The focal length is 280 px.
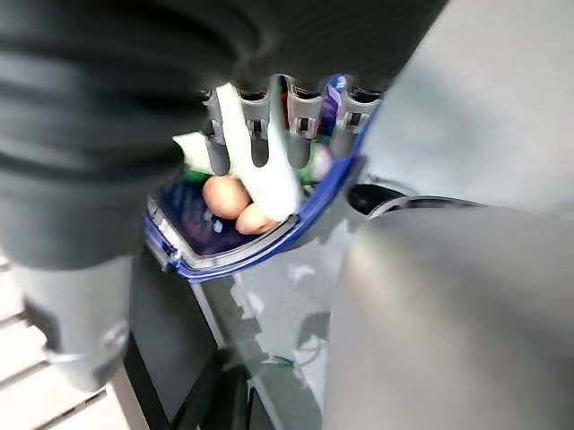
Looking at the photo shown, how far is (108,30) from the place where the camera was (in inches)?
1.71

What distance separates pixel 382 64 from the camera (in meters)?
0.082

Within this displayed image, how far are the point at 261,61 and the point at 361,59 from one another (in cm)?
2.8

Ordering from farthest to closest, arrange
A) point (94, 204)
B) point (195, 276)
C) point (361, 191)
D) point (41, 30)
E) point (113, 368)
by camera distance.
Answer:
point (361, 191) → point (195, 276) → point (113, 368) → point (94, 204) → point (41, 30)

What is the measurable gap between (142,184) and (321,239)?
68.6cm

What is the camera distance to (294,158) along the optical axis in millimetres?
213

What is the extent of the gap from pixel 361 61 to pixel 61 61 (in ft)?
0.228

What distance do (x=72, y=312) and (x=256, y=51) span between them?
0.260ft

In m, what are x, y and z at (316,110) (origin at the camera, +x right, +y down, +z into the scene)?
(0.025, -0.069, 0.167)

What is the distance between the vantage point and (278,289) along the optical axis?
0.766m

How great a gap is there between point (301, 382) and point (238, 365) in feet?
0.576

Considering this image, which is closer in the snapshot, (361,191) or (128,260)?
(128,260)

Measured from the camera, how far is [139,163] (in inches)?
2.44

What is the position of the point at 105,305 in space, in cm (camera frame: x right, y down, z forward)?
(-4.6, 2.1, 7.9)

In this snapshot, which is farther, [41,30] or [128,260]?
[128,260]

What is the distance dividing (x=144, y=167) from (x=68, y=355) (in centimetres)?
6.0

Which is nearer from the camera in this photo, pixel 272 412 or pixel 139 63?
pixel 139 63

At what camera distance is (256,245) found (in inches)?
14.72

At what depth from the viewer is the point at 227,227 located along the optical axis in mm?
526

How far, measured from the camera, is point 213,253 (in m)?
0.424

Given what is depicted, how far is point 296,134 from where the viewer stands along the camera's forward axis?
18.9cm

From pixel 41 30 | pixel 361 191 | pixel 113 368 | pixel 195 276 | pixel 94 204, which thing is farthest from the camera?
pixel 361 191

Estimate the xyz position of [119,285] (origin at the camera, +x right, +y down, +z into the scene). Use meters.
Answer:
(-0.043, 0.016, 0.080)
